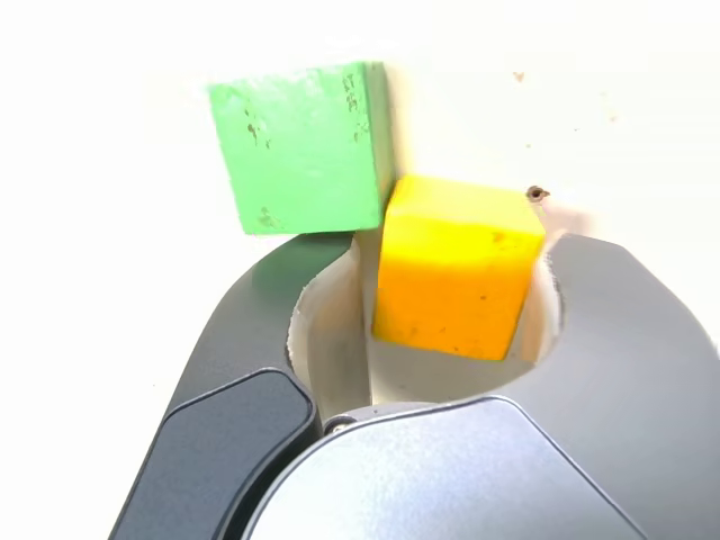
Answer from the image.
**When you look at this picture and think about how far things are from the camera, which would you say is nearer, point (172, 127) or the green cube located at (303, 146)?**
the green cube located at (303, 146)

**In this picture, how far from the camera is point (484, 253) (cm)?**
about 10.2 centimetres

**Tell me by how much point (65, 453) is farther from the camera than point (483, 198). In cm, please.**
about 12.4 centimetres

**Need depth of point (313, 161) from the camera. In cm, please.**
about 10.2 centimetres

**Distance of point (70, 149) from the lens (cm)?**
about 16.3 centimetres

